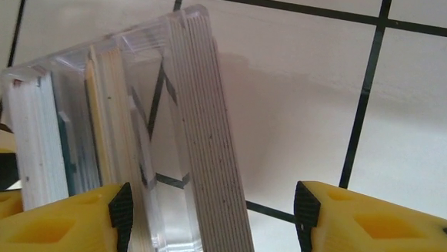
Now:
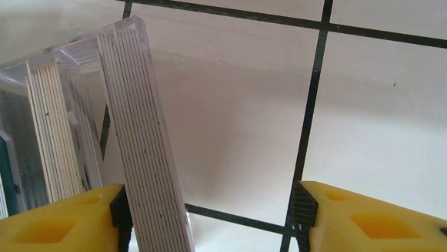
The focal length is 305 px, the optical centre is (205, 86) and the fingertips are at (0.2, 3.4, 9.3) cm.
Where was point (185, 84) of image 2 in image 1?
[234, 76]
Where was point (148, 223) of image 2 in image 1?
[210, 208]
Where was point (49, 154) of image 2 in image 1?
[110, 136]
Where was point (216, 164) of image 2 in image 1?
[261, 159]
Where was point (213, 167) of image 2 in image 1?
[258, 161]
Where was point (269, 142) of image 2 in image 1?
[317, 140]
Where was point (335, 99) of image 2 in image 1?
[388, 99]
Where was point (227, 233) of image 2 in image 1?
[269, 227]
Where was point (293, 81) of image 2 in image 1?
[346, 78]
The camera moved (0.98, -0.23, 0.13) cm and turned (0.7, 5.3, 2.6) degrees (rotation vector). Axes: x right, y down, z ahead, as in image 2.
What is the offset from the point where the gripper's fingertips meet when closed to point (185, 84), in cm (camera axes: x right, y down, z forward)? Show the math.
In image 1: (234, 76)
Lens distortion: small
Without the rotation = (234, 76) rotated by (-0.7, -5.3, -2.6) degrees = (205, 79)
Disparity in x = 205 − 185 = 20 px
Pixels from centre = 205 − 205 = 0 px
Depth = (focal length × move right − pixels from centre × move ahead) ÷ disparity = (305 × 0.98 − 0 × 0.13) ÷ 20 = (298.9 − 0) ÷ 20 = 298.9 ÷ 20 = 14.9 cm
Right of the camera = (x − centre x) × depth ÷ focal length = (185 − 205) × 14.9 ÷ 305 = -1.0 cm
Down from the camera = (y − centre y) × depth ÷ focal length = (84 − 86) × 14.9 ÷ 305 = -0.1 cm
From the fingertips = (right, down, depth) − fingertips = (-1.0, -0.1, 14.9) − (0.2, 3.4, 9.3) = (-1.2, -3.5, 5.6) cm
Between the fingers? no
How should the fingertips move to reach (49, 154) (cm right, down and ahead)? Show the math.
In image 1: (110, 136)
Lens distortion: small
Without the rotation = (110, 136) rotated by (-0.7, -5.3, -2.6) degrees = (80, 147)
Disparity in x = 80 − 49 = 31 px
Pixels from centre = 80 − 205 = -125 px
Depth = (focal length × move right − pixels from centre × move ahead) ÷ disparity = (305 × 0.98 − (-125) × 0.13) ÷ 31 = (298.9 − (-16.25)) ÷ 31 = 315.15 ÷ 31 = 10.2 cm
Right of the camera = (x − centre x) × depth ÷ focal length = (49 − 205) × 10.2 ÷ 305 = -5.2 cm
Down from the camera = (y − centre y) × depth ÷ focal length = (154 − 86) × 10.2 ÷ 305 = 2.3 cm
From the fingertips = (right, down, depth) − fingertips = (-5.2, 2.3, 10.2) − (0.2, 3.4, 9.3) = (-5.4, -1.1, 0.9) cm
Between the fingers? no
